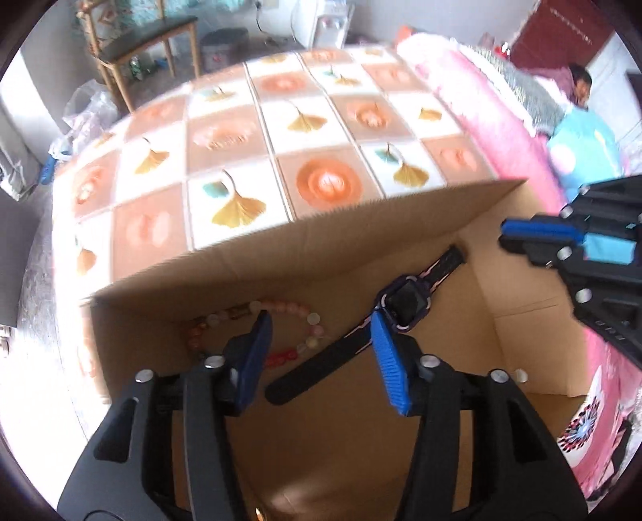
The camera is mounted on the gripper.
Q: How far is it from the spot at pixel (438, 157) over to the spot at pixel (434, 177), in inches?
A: They're about 1.4 inches apart.
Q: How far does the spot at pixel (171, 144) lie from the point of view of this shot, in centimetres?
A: It's roughly 22.6 centimetres from the lens.
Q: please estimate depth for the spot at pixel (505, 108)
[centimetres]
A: It's about 32.0 centimetres away.
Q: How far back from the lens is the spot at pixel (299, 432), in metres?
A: Somewhere near 0.160 metres.
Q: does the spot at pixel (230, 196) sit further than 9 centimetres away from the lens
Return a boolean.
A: true
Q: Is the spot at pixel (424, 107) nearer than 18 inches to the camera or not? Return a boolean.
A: true
